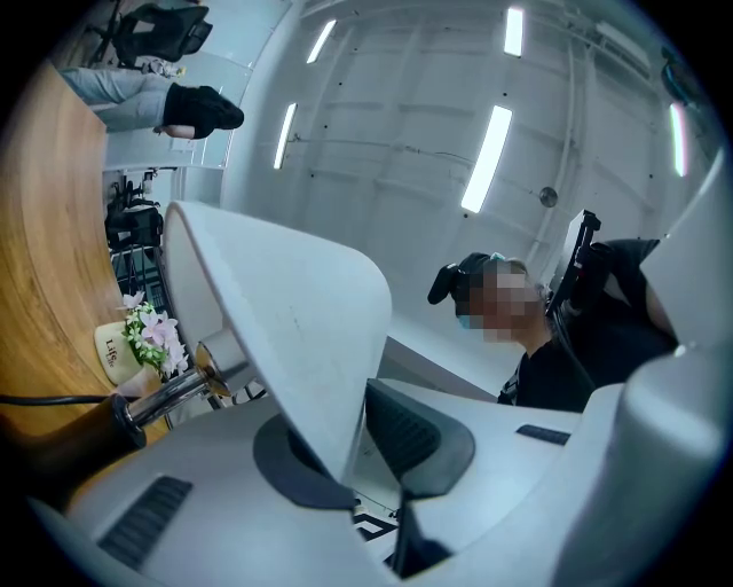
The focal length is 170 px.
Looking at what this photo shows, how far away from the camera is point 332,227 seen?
298.2 cm

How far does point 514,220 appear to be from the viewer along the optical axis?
1.623 m

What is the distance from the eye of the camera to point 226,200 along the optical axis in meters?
2.608

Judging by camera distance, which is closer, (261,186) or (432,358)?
(432,358)

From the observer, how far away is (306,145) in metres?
2.570

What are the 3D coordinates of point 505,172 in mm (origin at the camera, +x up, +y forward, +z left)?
(1461, 1490, -1692)

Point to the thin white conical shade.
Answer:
[286, 321]

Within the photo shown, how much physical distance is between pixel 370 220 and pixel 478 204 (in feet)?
5.551

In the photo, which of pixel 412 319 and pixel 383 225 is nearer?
pixel 412 319

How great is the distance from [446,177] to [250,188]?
3.627 metres

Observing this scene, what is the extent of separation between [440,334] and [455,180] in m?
1.944

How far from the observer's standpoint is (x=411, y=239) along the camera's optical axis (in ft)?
7.905

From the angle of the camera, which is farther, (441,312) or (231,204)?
(231,204)

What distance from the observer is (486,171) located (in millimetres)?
1131

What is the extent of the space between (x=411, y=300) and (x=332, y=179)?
8.118 feet

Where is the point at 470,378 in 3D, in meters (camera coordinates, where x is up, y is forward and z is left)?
(-0.762, 1.308, -0.928)

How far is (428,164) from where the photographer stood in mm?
1963

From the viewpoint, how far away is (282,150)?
6.848ft
